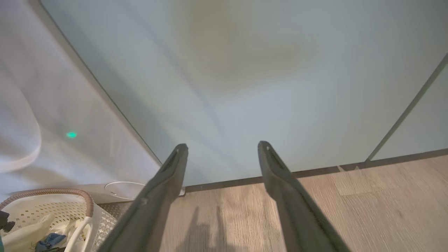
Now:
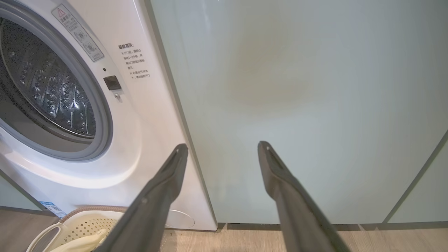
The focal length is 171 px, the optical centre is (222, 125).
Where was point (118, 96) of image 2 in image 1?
out of view
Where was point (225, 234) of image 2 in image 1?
[195, 197]
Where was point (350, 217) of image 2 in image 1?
[330, 161]
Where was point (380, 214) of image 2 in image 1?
[362, 154]
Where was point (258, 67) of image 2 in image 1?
out of view
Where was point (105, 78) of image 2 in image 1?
out of view
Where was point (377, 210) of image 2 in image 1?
[361, 149]
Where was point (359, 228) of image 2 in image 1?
[339, 169]
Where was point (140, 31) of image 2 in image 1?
out of view
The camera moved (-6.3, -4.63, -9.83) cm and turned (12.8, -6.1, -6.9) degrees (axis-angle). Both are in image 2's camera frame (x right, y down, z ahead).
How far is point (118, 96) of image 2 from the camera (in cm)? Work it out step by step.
Match in image 1: out of view, so can't triangulate
Depth by eye ≈ 28.3 cm
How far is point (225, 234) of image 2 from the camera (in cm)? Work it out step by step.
Match in image 1: (195, 197)
Lens distortion: small
With the camera's turn undone = (195, 197) rotated by (-12.8, 6.1, 6.9) degrees = (199, 243)
Disparity in x = 199 − 225 = -26 px
Pixels from centre = 199 − 222 = -23 px
Depth = (focal length × move right − pixels from centre × move ahead) ÷ disparity = (171 × (-6.3) − (-23) × (-9.83)) ÷ (-26) = (-1077.3 − 226.09) ÷ (-26) = -1303.39 ÷ (-26) = 50.1 cm
